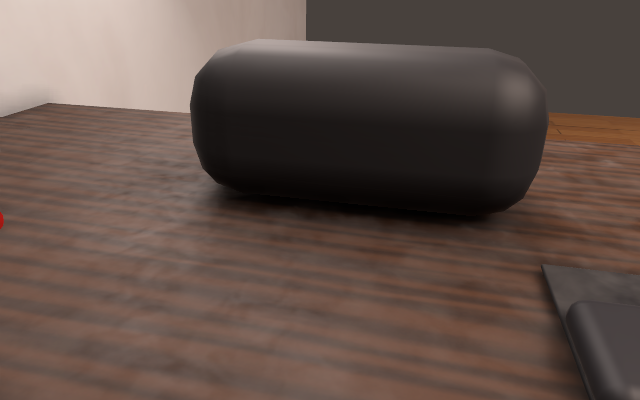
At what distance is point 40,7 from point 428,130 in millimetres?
806

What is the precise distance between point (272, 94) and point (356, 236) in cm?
15.3

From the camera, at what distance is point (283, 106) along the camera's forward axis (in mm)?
463

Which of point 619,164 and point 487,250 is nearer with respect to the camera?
point 487,250

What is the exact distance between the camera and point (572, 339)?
320 mm

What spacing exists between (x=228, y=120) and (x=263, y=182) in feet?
0.23

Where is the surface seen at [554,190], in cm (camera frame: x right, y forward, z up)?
(27.3, 58.1, 1.1)

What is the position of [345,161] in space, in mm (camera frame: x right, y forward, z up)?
(24, 468, 36)

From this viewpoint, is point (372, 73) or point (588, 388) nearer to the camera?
point (588, 388)

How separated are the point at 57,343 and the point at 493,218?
1.312ft

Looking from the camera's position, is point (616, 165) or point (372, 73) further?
point (616, 165)

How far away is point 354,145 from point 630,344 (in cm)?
26.2

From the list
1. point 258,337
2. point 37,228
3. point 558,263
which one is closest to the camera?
point 258,337

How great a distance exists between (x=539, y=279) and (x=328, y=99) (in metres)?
0.24

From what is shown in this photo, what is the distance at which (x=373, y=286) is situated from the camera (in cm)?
39.1

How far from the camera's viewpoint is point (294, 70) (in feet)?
1.52

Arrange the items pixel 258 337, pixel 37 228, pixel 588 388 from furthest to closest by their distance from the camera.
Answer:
pixel 37 228
pixel 258 337
pixel 588 388

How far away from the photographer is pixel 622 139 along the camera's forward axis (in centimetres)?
342.1

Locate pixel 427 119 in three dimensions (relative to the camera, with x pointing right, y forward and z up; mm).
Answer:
(94, 439, 71)

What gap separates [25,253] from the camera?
0.43m

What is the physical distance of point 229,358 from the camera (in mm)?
314

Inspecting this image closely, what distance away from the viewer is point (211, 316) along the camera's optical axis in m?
0.35

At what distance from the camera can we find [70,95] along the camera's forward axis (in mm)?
997
